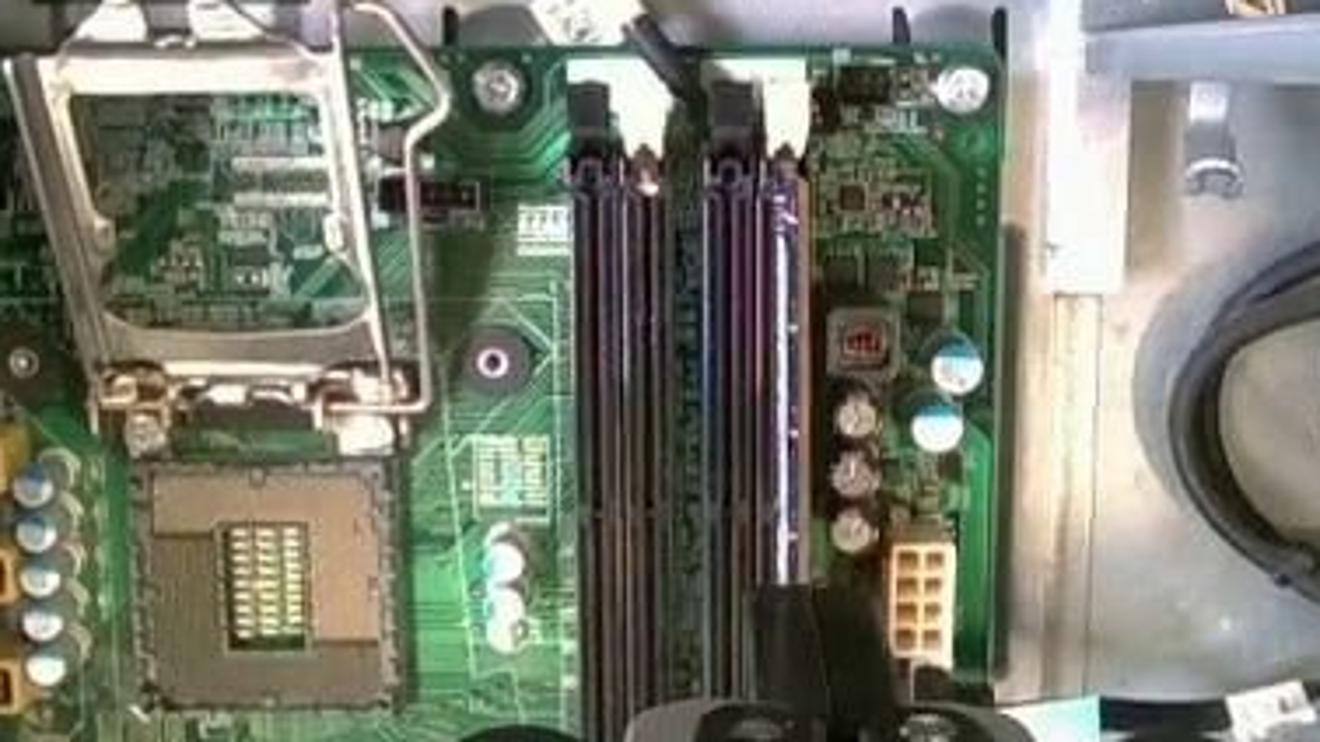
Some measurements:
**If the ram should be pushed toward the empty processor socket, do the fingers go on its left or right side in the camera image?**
right

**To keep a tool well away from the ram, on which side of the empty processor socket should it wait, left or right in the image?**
left

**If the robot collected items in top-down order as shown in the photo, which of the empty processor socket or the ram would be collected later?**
the empty processor socket

